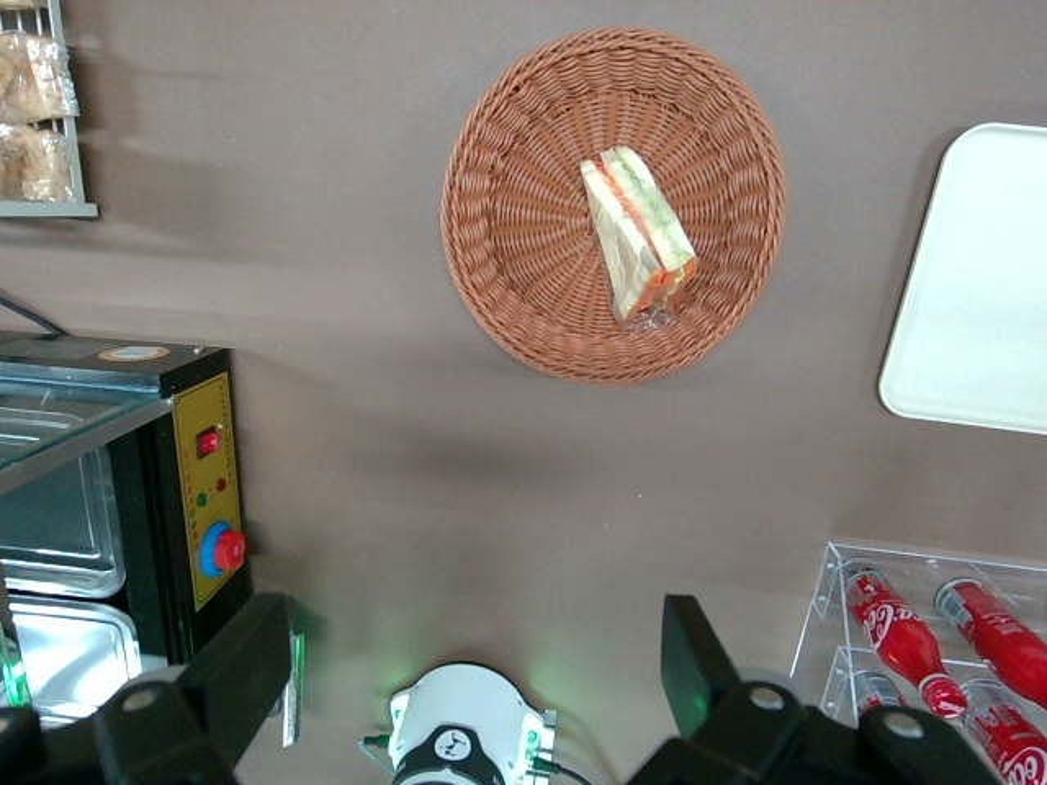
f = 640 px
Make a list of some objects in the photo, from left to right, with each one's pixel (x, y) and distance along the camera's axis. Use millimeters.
- packaged bread: [35, 164], 583 mm
- metal tray: [59, 535], 607 mm
- metal tray: [76, 654], 644 mm
- black toaster oven: [123, 547], 584 mm
- round wicker basket: [521, 242], 598 mm
- wrapped sandwich: [648, 255], 483 mm
- clear plastic bin: [833, 646], 681 mm
- red soda bottle: [898, 636], 551 mm
- white tray: [969, 344], 588 mm
- red soda bottle: [1016, 654], 560 mm
- red soda bottle: [1018, 749], 531 mm

